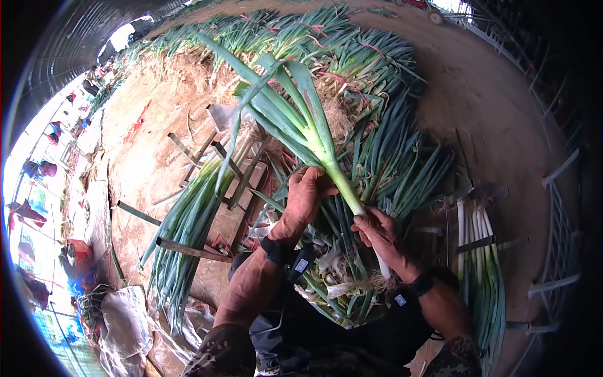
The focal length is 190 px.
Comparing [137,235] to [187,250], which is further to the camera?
[137,235]

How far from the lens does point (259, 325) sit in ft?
1.123

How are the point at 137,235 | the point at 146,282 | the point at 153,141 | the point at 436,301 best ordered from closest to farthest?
the point at 436,301, the point at 146,282, the point at 137,235, the point at 153,141

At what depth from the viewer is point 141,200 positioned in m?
1.064

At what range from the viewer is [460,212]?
58.2 centimetres

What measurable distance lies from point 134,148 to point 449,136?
2.587 m

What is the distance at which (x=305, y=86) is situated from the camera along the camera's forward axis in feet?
1.043

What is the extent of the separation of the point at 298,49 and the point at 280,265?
121.4 cm

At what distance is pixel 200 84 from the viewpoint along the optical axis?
4.551ft

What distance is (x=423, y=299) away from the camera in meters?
0.260

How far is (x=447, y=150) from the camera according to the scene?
0.909 m

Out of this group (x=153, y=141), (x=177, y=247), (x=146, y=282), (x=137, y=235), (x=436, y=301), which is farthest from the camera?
(x=153, y=141)

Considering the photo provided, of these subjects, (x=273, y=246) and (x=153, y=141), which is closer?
(x=273, y=246)

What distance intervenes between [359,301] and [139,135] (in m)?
2.210

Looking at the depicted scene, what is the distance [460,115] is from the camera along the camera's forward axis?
1062mm

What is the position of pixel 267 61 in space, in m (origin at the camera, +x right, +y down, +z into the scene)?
(-0.061, -0.243, 0.310)

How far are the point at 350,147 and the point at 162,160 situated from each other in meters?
1.308

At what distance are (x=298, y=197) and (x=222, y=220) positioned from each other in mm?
731

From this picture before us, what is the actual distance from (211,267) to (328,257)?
58.6 centimetres

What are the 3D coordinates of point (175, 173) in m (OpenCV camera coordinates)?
(-0.835, -0.094, 1.116)

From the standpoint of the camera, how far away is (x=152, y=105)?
1.614 meters

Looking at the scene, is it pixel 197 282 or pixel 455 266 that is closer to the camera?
pixel 455 266

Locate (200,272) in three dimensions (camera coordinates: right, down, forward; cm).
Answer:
(-50.0, 43.2, 82.1)
